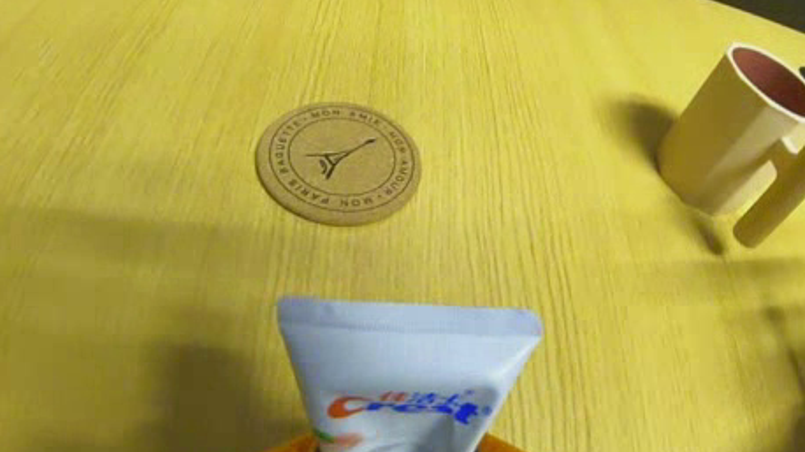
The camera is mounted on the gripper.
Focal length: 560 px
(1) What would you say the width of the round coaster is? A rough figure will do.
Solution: 9 cm.
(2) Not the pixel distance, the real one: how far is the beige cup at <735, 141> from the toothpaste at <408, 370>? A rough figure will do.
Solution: 28 cm.
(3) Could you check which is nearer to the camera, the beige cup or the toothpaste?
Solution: The toothpaste.
